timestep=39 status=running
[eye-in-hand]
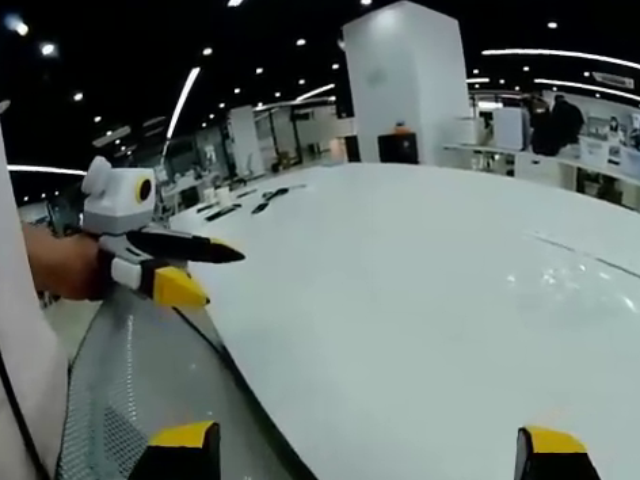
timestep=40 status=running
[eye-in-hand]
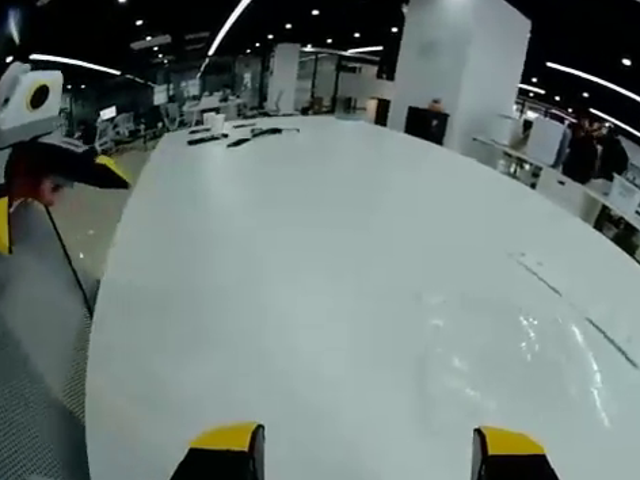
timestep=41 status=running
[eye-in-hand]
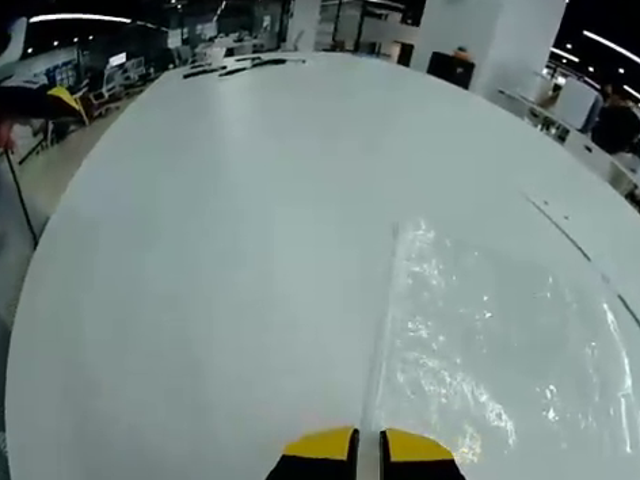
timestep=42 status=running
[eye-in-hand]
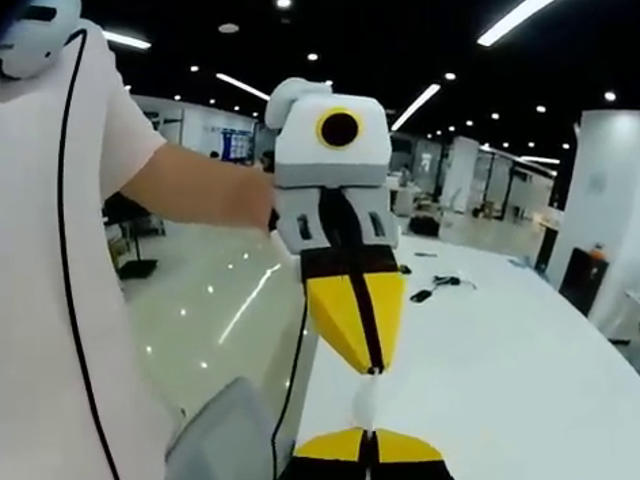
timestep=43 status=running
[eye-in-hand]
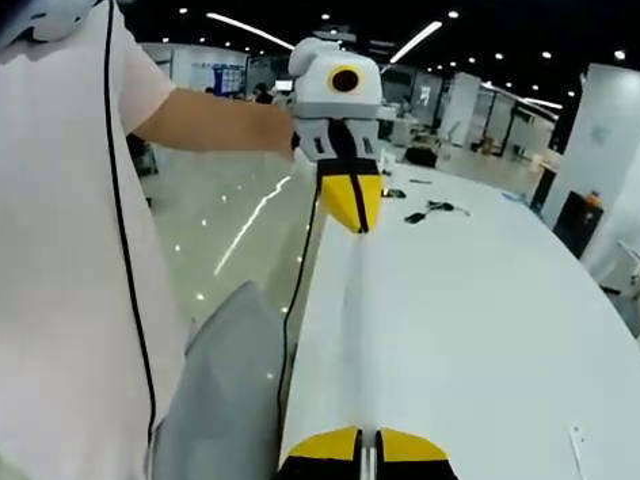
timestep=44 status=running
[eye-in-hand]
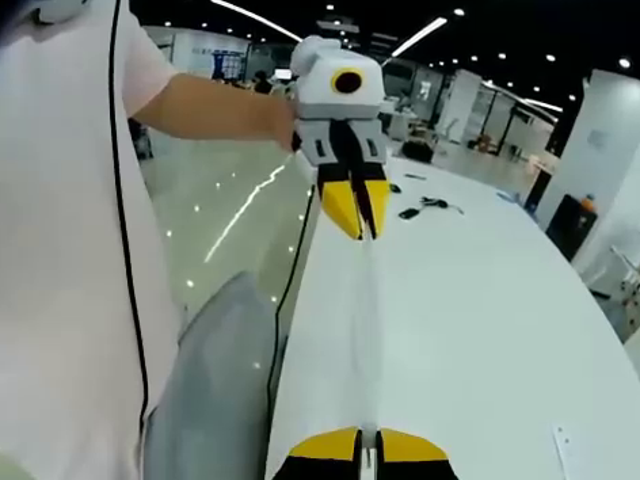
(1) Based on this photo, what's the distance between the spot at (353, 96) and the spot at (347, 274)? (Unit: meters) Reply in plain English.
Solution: roughly 0.524m
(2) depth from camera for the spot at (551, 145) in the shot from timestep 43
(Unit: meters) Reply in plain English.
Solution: The depth is 2.677m.
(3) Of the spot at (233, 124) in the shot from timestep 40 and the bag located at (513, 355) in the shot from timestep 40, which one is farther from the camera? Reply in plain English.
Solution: My answer is the spot at (233, 124) in the shot from timestep 40.
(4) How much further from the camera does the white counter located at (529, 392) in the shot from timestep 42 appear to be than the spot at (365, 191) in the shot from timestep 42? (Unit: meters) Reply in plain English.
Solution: That's about 0.281m.
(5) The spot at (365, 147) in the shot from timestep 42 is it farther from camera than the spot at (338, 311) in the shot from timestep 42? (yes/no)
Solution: yes
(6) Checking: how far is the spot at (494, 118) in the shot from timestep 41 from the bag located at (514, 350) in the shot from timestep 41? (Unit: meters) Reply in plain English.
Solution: They're about 0.726m apart.
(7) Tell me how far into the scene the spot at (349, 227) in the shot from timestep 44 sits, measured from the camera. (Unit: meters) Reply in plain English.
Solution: Looks like 0.215m.
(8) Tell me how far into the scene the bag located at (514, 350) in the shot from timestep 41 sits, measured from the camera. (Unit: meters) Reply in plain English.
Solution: Approximately 0.141m.
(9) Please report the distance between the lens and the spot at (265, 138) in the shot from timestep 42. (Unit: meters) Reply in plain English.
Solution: The depth is 7.022m.
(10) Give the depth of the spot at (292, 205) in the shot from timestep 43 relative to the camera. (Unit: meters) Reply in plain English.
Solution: It's 3.537m away.
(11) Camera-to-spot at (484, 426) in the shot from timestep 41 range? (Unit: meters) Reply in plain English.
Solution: Looks like 0.107m.
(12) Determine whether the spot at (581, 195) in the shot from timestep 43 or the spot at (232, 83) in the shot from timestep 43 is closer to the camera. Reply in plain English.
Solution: It looks like the spot at (581, 195) in the shot from timestep 43 is nearer.
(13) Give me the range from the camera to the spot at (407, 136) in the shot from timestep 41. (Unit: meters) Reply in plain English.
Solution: 0.386m from the camera.
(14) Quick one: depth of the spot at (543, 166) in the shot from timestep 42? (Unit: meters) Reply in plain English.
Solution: Approximately 5.223m.
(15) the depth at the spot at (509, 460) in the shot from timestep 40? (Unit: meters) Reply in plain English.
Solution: 0.055m, roughly.
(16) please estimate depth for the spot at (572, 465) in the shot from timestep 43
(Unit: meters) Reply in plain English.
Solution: Around 0.247m.
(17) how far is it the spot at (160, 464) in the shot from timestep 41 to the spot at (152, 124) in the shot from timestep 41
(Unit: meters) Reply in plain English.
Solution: Looks like 0.522m.
